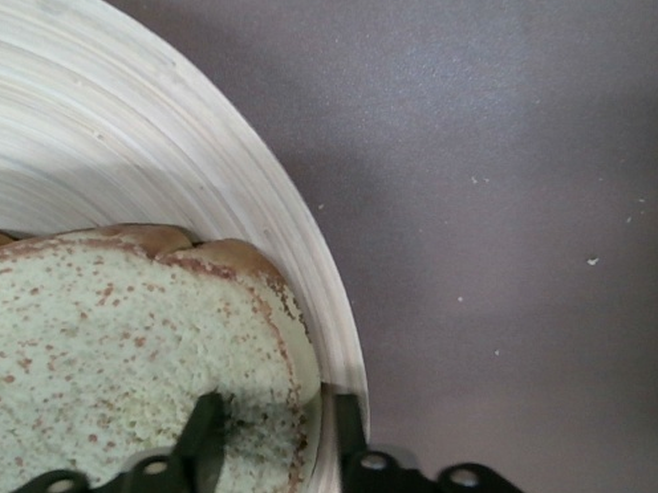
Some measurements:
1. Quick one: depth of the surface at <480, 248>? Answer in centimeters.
19.9cm.
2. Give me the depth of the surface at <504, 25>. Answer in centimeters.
18.3cm.
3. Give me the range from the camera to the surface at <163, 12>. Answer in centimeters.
17.6cm.
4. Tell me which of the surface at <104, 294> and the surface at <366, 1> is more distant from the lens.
The surface at <366, 1>.
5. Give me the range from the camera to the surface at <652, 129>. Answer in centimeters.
19.4cm.
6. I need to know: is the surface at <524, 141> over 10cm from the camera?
Yes.
